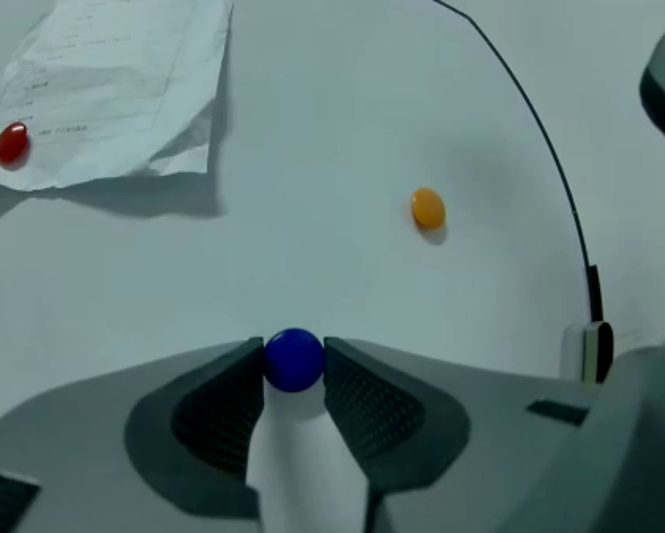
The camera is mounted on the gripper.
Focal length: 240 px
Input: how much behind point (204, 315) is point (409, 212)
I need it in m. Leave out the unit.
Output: 0.054
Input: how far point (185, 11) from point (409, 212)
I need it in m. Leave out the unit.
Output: 0.259
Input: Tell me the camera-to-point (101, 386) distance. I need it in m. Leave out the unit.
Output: 0.090
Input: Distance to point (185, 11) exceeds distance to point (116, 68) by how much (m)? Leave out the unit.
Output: 0.022
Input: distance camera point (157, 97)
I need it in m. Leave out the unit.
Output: 0.099
